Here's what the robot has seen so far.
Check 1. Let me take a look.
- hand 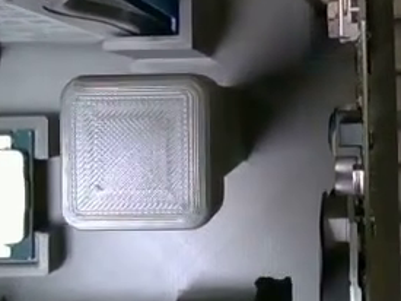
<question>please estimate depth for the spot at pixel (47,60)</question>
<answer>About 259mm</answer>
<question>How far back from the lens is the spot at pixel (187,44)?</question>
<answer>About 210mm</answer>
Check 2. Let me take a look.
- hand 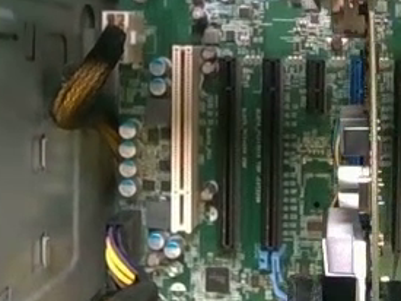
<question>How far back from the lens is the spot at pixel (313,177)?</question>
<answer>About 271mm</answer>
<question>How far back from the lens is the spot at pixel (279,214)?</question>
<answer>About 271mm</answer>
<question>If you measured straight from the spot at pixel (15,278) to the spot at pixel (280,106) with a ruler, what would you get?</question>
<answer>About 127mm</answer>
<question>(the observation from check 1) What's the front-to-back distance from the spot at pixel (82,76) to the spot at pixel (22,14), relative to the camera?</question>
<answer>About 56mm</answer>
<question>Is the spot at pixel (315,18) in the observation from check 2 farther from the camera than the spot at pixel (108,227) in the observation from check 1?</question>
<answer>Yes</answer>
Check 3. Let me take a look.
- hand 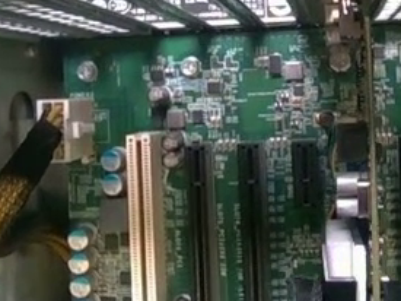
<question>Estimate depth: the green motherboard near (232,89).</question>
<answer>About 225mm</answer>
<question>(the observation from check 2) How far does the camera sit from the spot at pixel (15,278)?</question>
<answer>About 222mm</answer>
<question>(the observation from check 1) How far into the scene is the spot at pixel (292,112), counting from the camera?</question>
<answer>About 241mm</answer>
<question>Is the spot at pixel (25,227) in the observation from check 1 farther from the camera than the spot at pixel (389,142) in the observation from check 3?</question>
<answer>Yes</answer>
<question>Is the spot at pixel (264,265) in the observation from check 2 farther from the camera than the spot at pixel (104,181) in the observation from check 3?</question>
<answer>Yes</answer>
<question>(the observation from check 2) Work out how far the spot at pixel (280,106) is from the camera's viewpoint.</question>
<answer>About 265mm</answer>
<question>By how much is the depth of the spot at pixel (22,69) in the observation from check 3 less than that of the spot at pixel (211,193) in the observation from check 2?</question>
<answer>47mm</answer>
